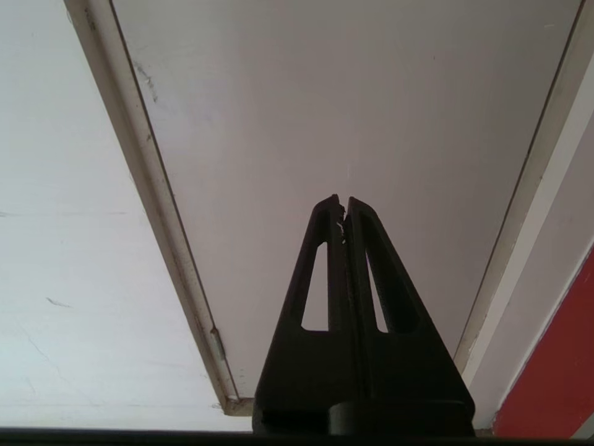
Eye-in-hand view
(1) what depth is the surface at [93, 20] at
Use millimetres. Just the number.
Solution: 450
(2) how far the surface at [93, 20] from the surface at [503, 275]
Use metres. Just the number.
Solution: 0.695
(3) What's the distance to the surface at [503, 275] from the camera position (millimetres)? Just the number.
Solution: 675
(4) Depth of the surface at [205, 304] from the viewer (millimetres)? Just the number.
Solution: 754
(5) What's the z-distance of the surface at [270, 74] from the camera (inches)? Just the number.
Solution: 18.9
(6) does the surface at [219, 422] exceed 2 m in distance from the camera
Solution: no
